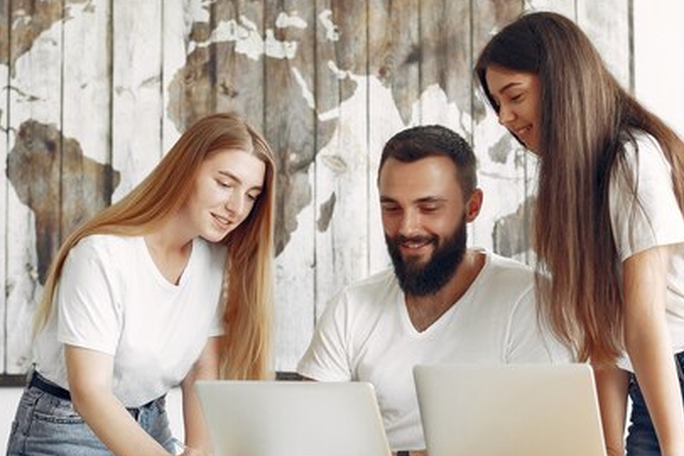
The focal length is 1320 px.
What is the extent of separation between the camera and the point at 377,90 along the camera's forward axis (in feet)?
10.7

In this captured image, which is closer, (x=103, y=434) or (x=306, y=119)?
(x=103, y=434)

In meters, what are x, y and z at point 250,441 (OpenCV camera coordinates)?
(-0.13, 0.31, 1.89)

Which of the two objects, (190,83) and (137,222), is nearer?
(137,222)

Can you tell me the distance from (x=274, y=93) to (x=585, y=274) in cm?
135

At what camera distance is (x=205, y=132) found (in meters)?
2.55

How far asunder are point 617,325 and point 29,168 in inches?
66.1

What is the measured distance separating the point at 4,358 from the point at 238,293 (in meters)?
0.88

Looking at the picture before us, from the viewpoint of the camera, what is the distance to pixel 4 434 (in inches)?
126

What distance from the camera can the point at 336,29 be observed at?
3273 millimetres

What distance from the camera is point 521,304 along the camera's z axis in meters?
2.53

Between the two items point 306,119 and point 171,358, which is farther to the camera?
point 306,119

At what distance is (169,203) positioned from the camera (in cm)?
254

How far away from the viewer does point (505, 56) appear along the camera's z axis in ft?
7.44

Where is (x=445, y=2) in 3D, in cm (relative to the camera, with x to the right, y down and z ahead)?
(25, -56, 327)

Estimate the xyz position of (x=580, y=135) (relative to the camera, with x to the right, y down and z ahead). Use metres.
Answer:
(0.38, -0.15, 2.12)

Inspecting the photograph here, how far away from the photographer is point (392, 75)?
128 inches

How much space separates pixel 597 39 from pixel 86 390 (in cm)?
162

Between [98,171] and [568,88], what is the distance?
1452 millimetres

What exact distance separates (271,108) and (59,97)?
1.74 feet

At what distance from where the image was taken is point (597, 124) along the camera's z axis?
2.14 m
